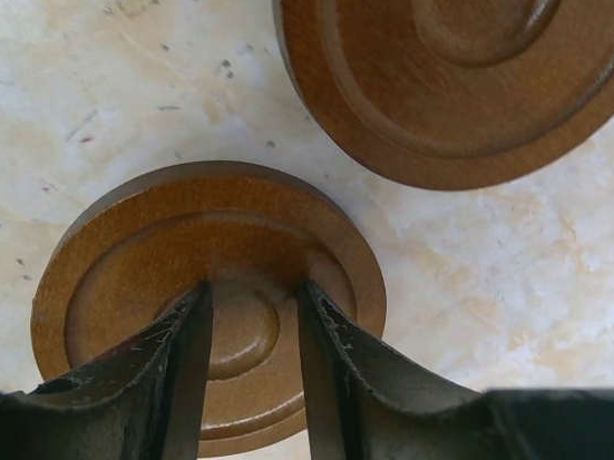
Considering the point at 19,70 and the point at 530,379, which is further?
the point at 530,379

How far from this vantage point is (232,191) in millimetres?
132

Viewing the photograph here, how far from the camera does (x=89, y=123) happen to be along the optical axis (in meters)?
0.12

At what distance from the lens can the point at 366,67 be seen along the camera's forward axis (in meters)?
0.12

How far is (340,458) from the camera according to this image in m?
0.07

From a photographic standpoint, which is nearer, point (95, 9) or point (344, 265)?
point (95, 9)

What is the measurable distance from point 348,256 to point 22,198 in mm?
96

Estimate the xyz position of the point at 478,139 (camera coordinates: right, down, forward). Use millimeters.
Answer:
(48, -25, 139)

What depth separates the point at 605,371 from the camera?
221 millimetres

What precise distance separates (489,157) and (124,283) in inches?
4.42

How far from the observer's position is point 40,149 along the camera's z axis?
12.1 cm

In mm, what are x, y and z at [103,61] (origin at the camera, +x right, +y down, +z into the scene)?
(-51, -42, 115)

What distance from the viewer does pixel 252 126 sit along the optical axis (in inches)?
5.19

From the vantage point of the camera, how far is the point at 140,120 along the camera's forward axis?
0.406ft

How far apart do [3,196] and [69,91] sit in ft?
0.12

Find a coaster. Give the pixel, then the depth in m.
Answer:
[126,276], 0.139 m

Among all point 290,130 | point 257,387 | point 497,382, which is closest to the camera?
point 290,130

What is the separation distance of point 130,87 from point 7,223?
2.08 inches
